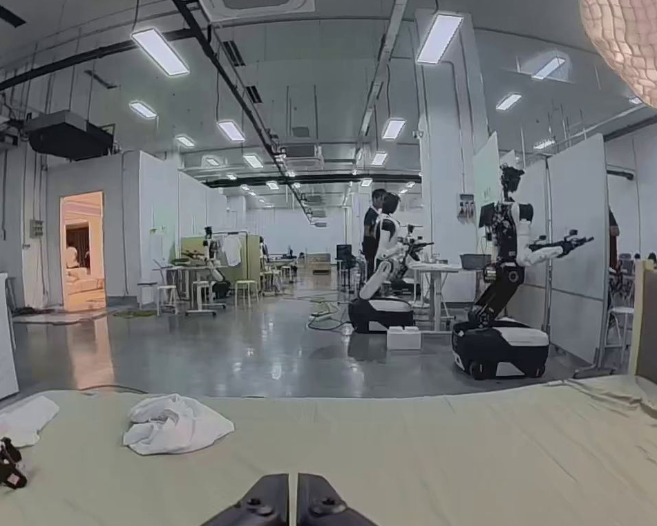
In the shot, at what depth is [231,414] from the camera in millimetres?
880

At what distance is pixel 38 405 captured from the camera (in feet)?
2.56

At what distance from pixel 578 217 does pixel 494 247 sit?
31.21 inches

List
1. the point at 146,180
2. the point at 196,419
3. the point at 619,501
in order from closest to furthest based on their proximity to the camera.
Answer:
the point at 619,501 → the point at 196,419 → the point at 146,180

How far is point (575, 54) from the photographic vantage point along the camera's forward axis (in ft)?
18.61

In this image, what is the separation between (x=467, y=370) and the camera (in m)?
2.62

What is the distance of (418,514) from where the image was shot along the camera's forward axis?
1.585 feet

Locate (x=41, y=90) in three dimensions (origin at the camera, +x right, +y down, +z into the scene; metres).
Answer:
(-4.997, -3.307, 5.365)

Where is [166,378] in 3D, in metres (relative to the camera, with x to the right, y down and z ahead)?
(-1.256, 0.880, 2.772)

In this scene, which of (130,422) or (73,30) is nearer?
(130,422)

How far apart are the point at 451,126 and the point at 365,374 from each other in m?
4.61

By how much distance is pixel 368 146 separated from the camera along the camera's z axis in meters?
7.37

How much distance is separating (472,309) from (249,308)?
3921 mm

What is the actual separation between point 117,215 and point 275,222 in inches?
114.08

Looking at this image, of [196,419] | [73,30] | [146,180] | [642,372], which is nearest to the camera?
[196,419]

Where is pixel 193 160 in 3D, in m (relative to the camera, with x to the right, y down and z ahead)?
(-2.625, -2.089, 7.307)

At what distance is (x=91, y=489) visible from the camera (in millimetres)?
499

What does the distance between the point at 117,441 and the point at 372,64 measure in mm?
7053

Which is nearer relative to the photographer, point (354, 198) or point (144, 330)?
point (144, 330)

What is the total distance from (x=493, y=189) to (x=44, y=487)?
13.758ft

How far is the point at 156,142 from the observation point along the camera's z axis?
7078 millimetres

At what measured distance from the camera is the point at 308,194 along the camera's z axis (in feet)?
23.54

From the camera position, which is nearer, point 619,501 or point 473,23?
point 619,501
